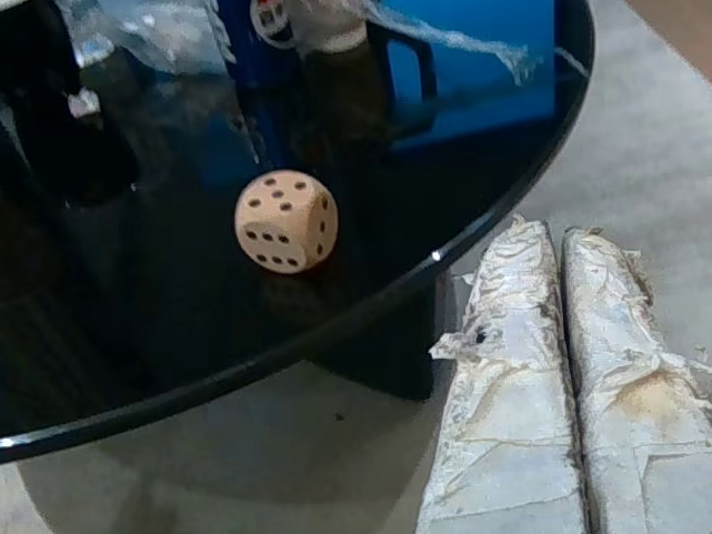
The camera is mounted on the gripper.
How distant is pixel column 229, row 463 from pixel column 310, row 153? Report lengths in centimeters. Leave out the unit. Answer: 46.2
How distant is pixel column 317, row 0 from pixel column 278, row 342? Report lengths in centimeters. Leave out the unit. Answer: 34.2
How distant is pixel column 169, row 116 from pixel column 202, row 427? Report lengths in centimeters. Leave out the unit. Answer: 43.3
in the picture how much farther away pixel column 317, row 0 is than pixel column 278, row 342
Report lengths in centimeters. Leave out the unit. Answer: 20.0
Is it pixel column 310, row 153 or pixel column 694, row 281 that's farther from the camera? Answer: pixel column 694, row 281
